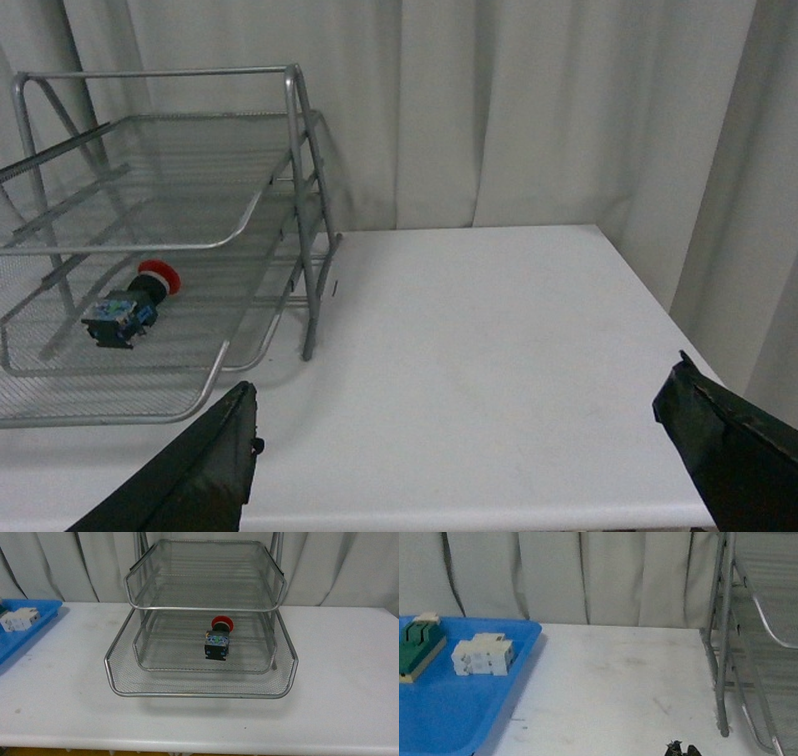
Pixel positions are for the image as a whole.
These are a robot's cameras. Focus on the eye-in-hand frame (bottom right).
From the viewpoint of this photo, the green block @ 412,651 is 59.0 centimetres away.
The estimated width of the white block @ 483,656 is 8.4 centimetres.
